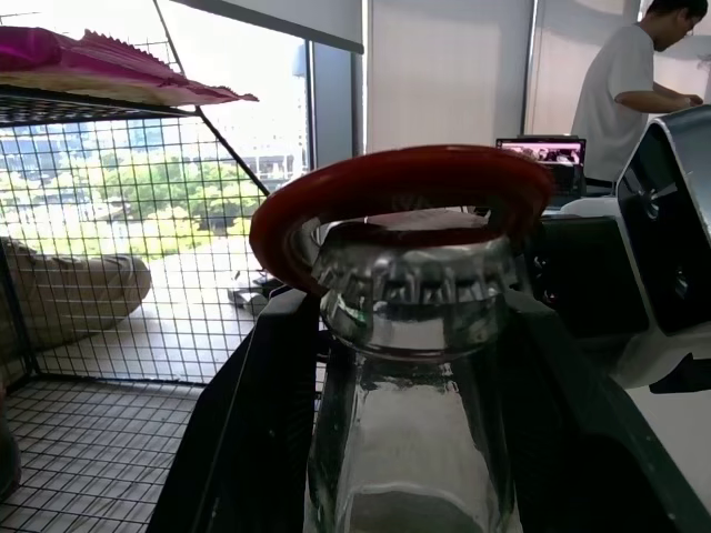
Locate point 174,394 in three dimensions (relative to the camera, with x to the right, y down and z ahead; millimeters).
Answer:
(-139, 98, 334)

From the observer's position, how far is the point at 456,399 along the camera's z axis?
7.8 cm

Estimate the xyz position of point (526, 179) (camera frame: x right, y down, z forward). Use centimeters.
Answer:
(2.4, -1.2, 6.2)

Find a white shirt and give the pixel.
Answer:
(622,83)

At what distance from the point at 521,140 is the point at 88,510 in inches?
54.73

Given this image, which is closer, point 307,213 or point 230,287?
point 307,213

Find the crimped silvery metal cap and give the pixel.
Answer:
(417, 283)

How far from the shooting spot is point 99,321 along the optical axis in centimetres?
42.7

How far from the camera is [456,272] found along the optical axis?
6.8cm

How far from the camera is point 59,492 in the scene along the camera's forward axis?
0.241 m

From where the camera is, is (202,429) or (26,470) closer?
(202,429)

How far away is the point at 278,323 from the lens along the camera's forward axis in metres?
0.077

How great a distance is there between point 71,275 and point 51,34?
34.8 centimetres

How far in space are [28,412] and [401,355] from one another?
0.353 meters

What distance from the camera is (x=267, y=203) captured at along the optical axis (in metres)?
0.063

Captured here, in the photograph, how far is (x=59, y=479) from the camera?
251 mm

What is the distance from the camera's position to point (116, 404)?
1.058 ft

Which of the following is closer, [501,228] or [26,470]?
[501,228]

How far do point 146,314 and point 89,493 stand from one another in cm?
26.0
